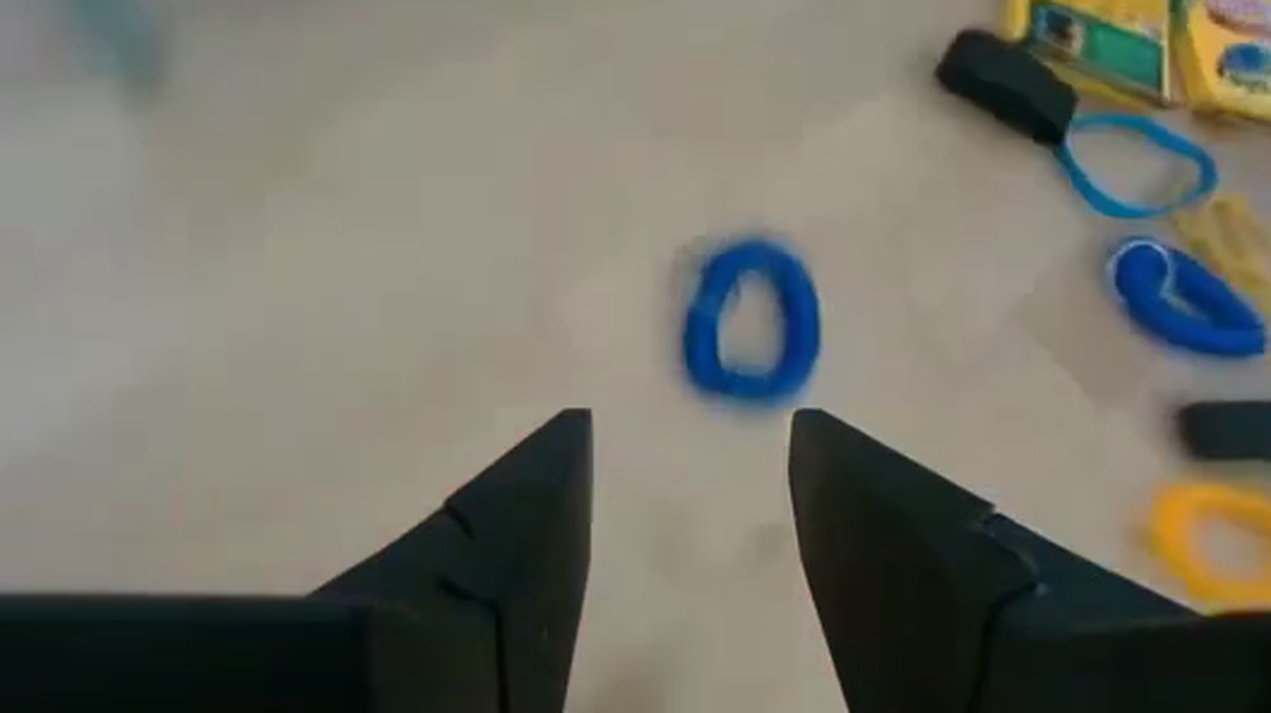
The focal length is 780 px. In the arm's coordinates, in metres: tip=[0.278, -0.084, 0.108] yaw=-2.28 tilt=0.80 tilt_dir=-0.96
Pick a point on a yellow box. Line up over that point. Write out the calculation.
Yellow box: at (1252, 61)
Going straight down, the gripper lands at: (551, 548)
Offset right in the image: about 0.298 m
Offset up in the image: about 0.210 m
Image right, in the arm's axes = (cos(yaw), sin(yaw)) = (cos(-2.28), sin(-2.28)) = (-0.651, -0.759)
Image up, in the arm's axes = (-sin(yaw), cos(yaw)) = (0.759, -0.651)
Move = offset right * image right + offset up * image up = 0.298 * (-0.651, -0.759) + 0.210 * (0.759, -0.651) = (-0.035, -0.363) m
Target = tip + move = (0.278, -0.084) + (-0.035, -0.363) = (0.243, -0.447) m
Distance to move = sqrt((-0.035)^2 + (-0.363)^2) = 0.365 m
Lined up to begin with (within 0.02 m)? 0.365 >= 0.02, so no
